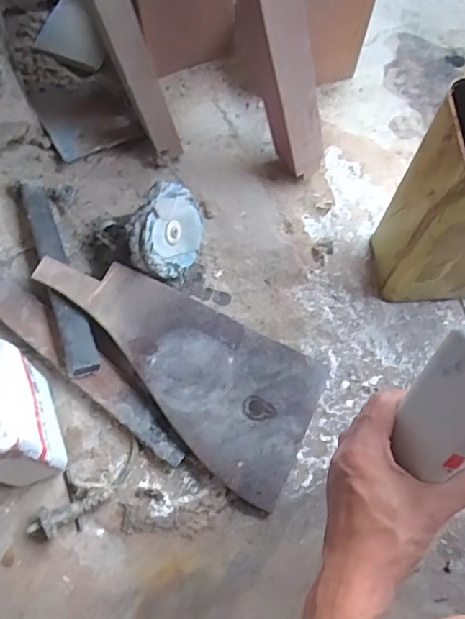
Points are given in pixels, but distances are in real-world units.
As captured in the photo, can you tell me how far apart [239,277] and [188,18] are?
430 millimetres

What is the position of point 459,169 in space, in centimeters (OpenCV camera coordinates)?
(19.1, -11.7, 43.4)

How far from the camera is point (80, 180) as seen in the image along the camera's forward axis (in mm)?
681

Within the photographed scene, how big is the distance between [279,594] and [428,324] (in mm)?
358

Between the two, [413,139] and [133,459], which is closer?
[133,459]

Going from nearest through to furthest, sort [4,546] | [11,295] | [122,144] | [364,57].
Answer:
[4,546] < [11,295] < [122,144] < [364,57]

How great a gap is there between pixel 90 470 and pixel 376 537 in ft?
1.08

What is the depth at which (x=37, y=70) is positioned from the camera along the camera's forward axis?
29.98 inches

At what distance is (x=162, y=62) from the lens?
892mm

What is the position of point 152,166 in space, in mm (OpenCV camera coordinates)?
(-109, -194, 699)

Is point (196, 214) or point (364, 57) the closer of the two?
point (196, 214)

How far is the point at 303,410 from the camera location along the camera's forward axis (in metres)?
0.57

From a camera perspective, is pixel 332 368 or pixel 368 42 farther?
pixel 368 42

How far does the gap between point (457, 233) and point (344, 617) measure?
1.135ft

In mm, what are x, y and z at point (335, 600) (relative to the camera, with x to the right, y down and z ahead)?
(63, 180, 310)

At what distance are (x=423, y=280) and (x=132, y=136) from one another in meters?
0.43

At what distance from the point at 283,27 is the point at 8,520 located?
23.04 inches

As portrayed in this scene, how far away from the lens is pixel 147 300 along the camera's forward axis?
1.926 feet

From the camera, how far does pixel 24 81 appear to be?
75.5 cm

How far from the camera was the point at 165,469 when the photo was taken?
0.55 meters

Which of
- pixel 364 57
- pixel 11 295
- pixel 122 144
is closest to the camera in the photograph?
pixel 11 295

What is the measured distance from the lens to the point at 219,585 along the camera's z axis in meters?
0.51

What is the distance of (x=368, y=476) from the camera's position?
1.116ft
